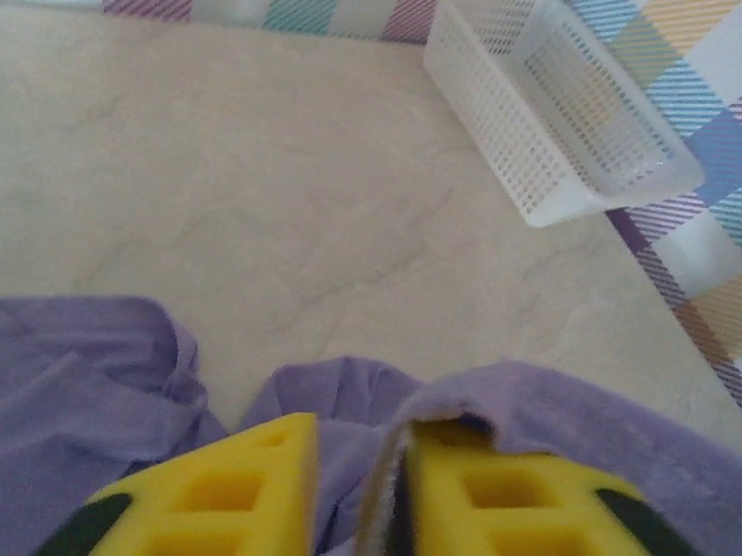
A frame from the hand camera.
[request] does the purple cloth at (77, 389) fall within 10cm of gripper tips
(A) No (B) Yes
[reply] A
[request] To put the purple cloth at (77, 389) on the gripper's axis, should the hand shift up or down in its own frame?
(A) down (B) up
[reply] A
